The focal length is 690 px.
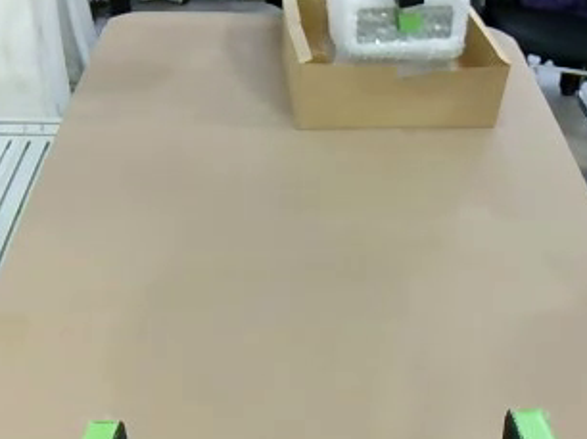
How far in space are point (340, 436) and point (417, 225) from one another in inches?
9.71

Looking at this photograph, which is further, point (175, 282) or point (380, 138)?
point (380, 138)

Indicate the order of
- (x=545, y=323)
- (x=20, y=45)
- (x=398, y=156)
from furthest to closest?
(x=20, y=45) → (x=398, y=156) → (x=545, y=323)

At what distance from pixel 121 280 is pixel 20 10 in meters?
1.18

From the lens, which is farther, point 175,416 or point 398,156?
point 398,156

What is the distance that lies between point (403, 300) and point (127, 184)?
0.30 metres

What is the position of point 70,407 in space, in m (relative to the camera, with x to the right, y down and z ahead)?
(-0.172, 0.143, 0.506)

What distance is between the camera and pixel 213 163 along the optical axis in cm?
72.9

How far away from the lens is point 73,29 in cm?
219.3

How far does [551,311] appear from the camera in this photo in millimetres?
596

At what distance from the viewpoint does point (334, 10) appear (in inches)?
28.81

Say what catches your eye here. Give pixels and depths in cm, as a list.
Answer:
- bare tabletop (325, 259): 63.4 cm
- box (394, 77): 74.2 cm

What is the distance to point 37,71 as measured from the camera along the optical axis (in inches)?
66.88

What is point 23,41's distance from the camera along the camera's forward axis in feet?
5.32

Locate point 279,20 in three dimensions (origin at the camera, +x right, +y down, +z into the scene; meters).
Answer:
(-0.021, -0.289, 0.985)

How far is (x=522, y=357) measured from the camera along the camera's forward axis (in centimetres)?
55.7

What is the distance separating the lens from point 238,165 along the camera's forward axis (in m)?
0.73

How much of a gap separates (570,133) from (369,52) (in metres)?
1.93
